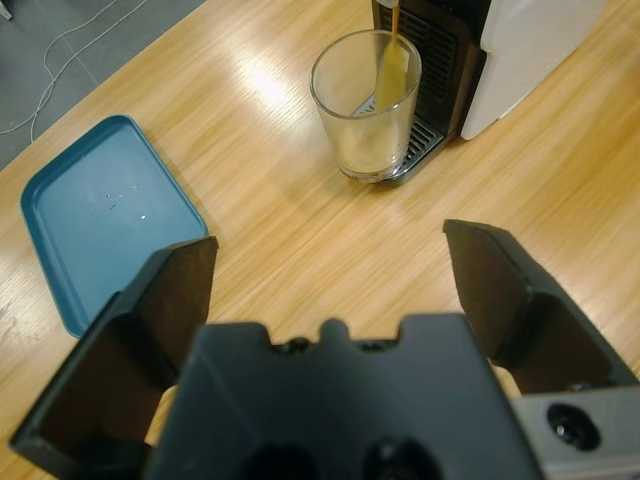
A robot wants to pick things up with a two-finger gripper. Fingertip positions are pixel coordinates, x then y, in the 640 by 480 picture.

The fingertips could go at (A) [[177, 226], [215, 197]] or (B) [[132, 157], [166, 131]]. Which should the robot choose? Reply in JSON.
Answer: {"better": "B", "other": "off_balance"}

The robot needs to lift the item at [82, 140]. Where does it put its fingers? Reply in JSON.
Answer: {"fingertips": [[22, 239], [49, 219]]}

